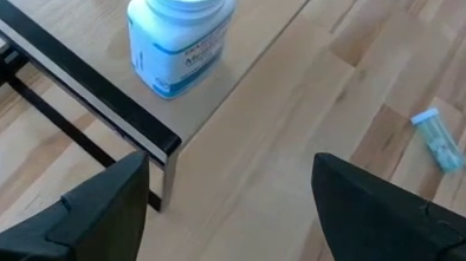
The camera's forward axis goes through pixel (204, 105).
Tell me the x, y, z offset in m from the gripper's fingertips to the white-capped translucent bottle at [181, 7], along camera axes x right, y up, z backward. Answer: -0.019, 0.060, -0.053
